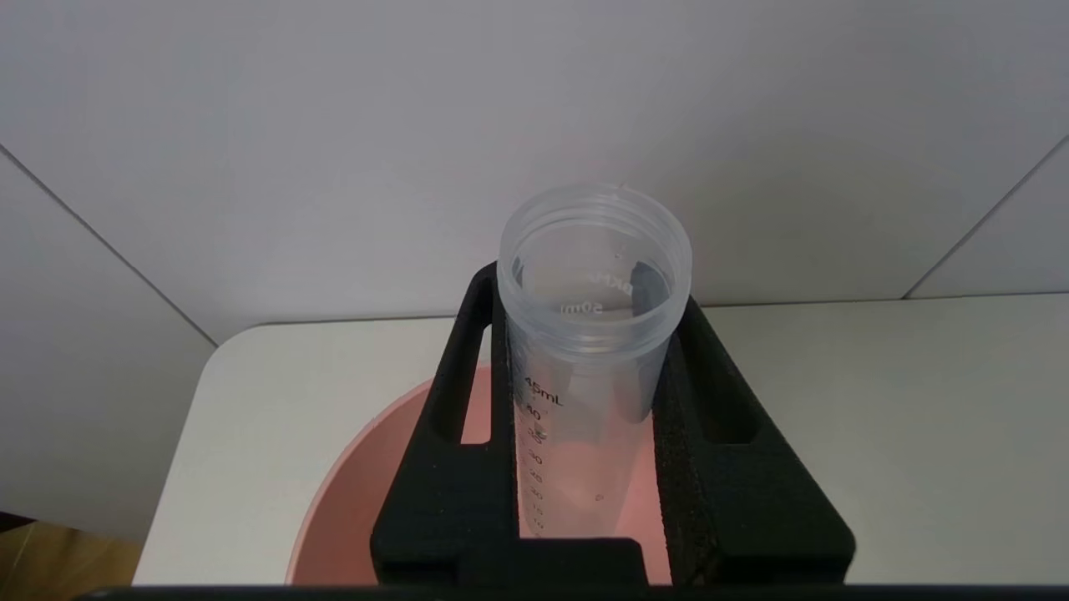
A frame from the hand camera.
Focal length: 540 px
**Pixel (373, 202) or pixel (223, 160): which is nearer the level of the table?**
Pixel (373, 202)

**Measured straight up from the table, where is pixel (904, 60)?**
About 14.6cm

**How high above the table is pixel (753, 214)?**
About 7.2cm

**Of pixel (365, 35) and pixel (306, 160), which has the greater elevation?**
Pixel (365, 35)

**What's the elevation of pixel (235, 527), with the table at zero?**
About 0.0cm

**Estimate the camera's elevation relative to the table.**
About 26.1cm

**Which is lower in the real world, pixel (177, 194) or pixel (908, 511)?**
Pixel (908, 511)

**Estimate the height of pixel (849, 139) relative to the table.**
About 11.3cm

